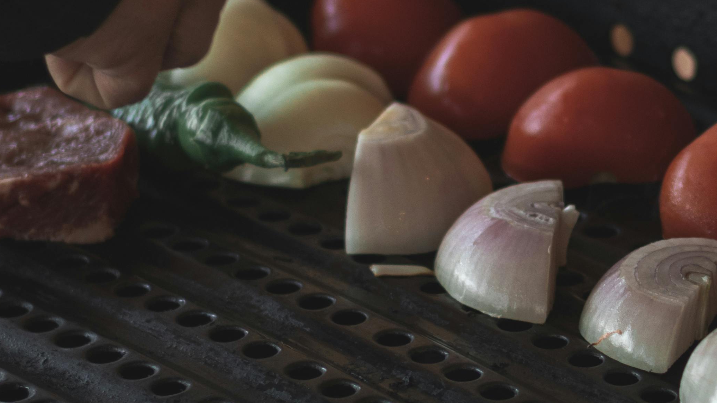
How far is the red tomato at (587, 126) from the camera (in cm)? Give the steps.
Endpoints: (506, 136), (695, 126)
Real size ≈ 5.7 cm
Size in pixels = √((695 − 506)² + (136 − 126)²) = 189 px
Focal length ≈ 5920 px
Distance = focal length × real size / size in pixels = 5920 × 5.7 / 189 = 178.5 cm
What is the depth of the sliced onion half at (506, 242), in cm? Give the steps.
Endpoints: (435, 255), (566, 254)
Real size ≈ 3.8 cm
Size in pixels = √((566 − 435)² + (255 − 254)²) = 131 px
Distance = focal length × real size / size in pixels = 5920 × 3.8 / 131 = 171.7 cm
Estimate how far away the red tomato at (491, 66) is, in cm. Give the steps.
Endpoints: (428, 116), (557, 19)
Real size ≈ 5.0 cm
Size in pixels = √((557 − 428)² + (116 − 19)²) = 161 px
Distance = focal length × real size / size in pixels = 5920 × 5.0 / 161 = 183.9 cm
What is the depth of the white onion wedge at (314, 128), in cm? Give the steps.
Endpoints: (227, 177), (387, 103)
Real size ≈ 5.4 cm
Size in pixels = √((387 − 227)² + (177 − 103)²) = 176 px
Distance = focal length × real size / size in pixels = 5920 × 5.4 / 176 = 181.6 cm
